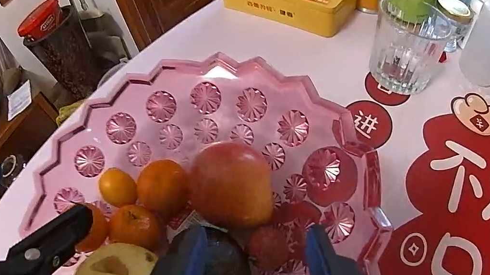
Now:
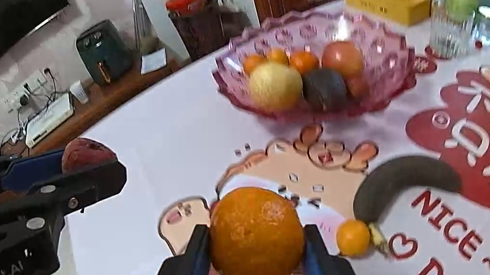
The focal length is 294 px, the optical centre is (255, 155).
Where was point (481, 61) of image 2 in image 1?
[450, 89]
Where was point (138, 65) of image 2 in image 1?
[6, 108]
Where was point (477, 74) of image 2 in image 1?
[451, 119]
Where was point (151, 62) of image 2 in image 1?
[17, 102]
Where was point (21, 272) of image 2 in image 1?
on the gripper
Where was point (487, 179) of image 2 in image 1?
out of view
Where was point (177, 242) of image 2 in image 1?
out of view
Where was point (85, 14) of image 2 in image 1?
out of view
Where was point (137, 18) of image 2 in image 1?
out of view
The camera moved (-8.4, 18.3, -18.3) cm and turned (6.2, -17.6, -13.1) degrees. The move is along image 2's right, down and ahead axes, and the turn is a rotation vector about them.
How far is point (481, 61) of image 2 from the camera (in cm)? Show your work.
In image 1: (450, 89)
Lens distortion: too large to triangulate
Depth ≈ 39.5 cm
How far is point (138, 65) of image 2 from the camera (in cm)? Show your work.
In image 1: (6, 108)
Lens distortion: too large to triangulate
Depth ≈ 141.5 cm
